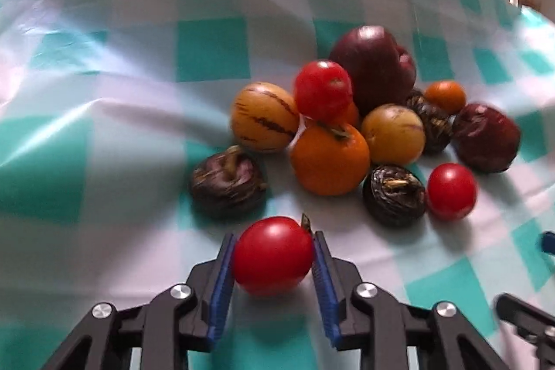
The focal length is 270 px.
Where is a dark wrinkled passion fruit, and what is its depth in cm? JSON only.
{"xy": [393, 193], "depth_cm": 14.0}
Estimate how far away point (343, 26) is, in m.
0.20
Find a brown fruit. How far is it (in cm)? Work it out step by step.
Position in the image: (265, 119)
Edge pixels: (232, 105), (297, 130)
Size in the image = sqrt((297 - 232)^2 + (130 - 105)^2) = 70 px
True size ≈ 4.1 cm
Distance from the camera = focal length * true size / size in the image = 270 * 4.1 / 70 = 15.8 cm
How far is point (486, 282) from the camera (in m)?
0.12
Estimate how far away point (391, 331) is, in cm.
5.7
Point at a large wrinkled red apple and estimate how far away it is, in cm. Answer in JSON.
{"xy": [381, 70], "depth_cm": 16.0}
